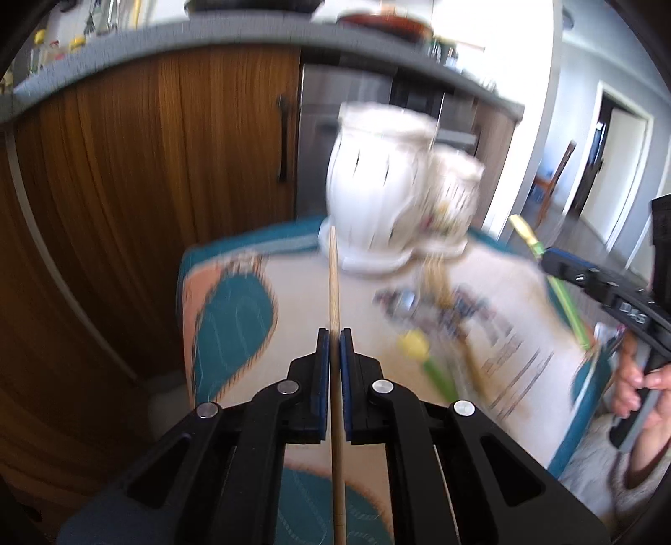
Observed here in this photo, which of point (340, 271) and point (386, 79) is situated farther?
point (386, 79)

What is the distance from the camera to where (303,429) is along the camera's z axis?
6.1cm

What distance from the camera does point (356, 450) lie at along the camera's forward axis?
0.137 m

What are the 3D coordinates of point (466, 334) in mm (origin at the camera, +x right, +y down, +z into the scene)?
(127, 56, 216)

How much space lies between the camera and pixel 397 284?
0.848 feet

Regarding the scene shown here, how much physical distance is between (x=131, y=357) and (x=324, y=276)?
1.682 ft

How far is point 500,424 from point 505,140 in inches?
44.77

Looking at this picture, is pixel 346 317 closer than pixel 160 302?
Yes

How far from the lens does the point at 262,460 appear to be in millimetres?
44

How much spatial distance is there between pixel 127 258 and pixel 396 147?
1.389ft

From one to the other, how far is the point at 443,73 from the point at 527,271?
47.0cm

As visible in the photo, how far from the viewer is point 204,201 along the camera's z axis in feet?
1.202

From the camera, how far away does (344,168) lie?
19.4 centimetres

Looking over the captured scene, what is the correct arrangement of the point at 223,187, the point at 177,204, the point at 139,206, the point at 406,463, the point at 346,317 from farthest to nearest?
the point at 223,187 → the point at 177,204 → the point at 139,206 → the point at 346,317 → the point at 406,463

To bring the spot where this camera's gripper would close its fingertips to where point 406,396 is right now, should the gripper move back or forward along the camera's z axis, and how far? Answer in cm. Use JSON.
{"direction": "back", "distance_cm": 6.3}

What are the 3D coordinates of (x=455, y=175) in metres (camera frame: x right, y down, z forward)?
(0.118, -0.095, 0.213)

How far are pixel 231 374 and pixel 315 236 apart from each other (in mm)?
188

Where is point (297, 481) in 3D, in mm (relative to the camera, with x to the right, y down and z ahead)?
(-21, 124, 117)

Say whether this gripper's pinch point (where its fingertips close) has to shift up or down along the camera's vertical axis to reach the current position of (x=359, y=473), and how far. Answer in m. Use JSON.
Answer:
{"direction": "down", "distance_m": 0.088}

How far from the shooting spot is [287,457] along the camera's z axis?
12.9cm

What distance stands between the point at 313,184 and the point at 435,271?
0.298 m

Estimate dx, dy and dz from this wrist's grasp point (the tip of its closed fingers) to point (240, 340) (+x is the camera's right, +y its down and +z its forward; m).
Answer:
(-0.072, 0.016, 0.058)

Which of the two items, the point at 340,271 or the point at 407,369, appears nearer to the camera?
the point at 407,369

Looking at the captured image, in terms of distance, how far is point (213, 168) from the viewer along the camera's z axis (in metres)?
0.343

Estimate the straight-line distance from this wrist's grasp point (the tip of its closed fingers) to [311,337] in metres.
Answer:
0.075

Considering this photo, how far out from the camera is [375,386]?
0.072 meters

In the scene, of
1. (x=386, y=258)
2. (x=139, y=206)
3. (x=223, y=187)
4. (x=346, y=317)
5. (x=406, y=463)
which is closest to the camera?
(x=406, y=463)
